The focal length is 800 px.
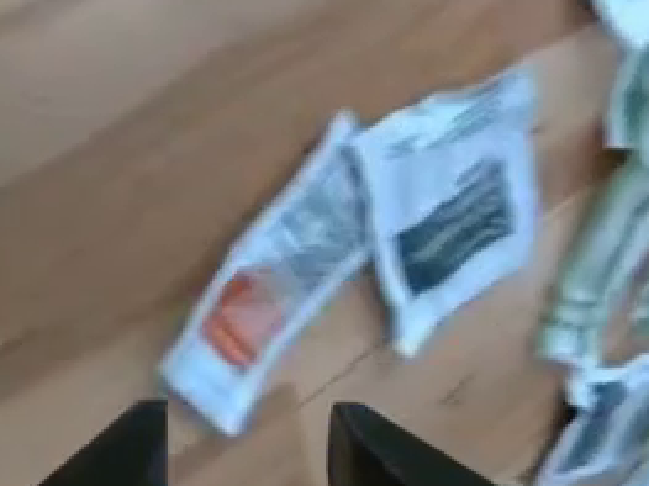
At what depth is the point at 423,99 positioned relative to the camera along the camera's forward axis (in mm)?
174

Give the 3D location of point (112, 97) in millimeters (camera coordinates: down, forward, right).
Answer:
(-23, 125, -34)

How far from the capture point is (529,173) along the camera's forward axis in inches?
8.14

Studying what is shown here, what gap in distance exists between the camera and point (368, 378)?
0.193 metres

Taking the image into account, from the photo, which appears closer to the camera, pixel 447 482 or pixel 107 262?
pixel 447 482

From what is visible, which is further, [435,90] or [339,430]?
[435,90]

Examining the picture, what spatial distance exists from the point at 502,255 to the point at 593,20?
2.29 inches

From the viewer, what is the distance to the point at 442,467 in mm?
83

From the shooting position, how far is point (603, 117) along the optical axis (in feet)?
0.726

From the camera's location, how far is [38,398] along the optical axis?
0.432 feet

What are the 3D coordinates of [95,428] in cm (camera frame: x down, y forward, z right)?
(3.4, 14.2, -4.2)

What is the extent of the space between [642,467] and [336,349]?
0.605 ft

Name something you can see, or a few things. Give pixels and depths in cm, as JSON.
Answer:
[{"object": "white square", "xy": [445, 223], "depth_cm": 19.1}]

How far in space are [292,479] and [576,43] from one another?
12.2cm

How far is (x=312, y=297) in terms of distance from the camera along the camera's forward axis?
0.555 ft

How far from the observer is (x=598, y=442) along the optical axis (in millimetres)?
282

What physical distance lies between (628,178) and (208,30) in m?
0.148

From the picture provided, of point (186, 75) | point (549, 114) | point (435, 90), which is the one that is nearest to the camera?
point (186, 75)
